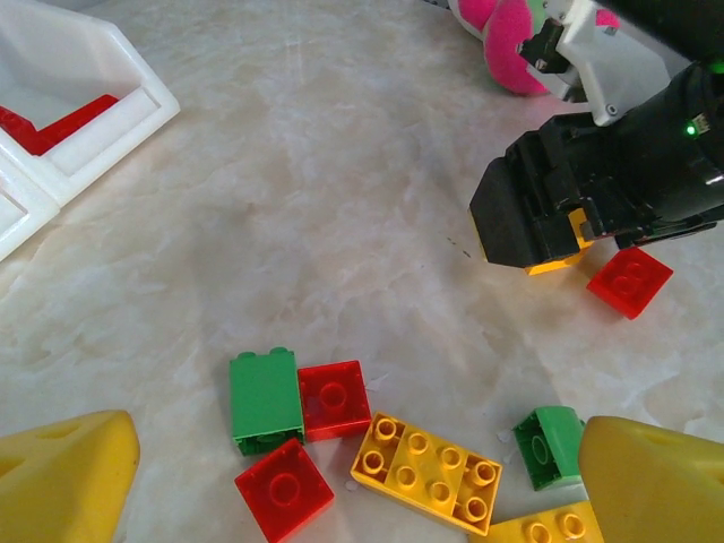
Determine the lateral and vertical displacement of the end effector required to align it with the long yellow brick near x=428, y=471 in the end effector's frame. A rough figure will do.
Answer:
Move the gripper 3 centimeters right and 10 centimeters down.
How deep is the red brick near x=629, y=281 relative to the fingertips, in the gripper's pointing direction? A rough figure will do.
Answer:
Roughly 17 centimeters ahead of the tips.
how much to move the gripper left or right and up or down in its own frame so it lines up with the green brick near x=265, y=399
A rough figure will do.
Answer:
The alignment correction needed for the green brick near x=265, y=399 in the gripper frame is 4 centimeters left and 7 centimeters down.
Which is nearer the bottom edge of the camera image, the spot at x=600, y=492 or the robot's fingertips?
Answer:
The spot at x=600, y=492 is closer to the bottom edge than the robot's fingertips.
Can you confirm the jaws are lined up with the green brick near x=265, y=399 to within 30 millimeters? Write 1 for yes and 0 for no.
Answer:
0
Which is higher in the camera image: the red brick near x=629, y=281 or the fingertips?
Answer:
The red brick near x=629, y=281 is higher in the camera image.
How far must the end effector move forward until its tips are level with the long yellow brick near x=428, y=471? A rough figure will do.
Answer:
Roughly 7 centimeters ahead of the tips.
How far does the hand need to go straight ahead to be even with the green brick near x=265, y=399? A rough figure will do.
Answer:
Close to 9 centimeters.
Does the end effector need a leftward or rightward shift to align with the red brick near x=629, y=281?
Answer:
That's right.
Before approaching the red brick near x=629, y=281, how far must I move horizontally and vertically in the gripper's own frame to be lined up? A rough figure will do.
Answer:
To line the gripper up with the red brick near x=629, y=281 in its own frame, it should move 16 centimeters right and 5 centimeters down.
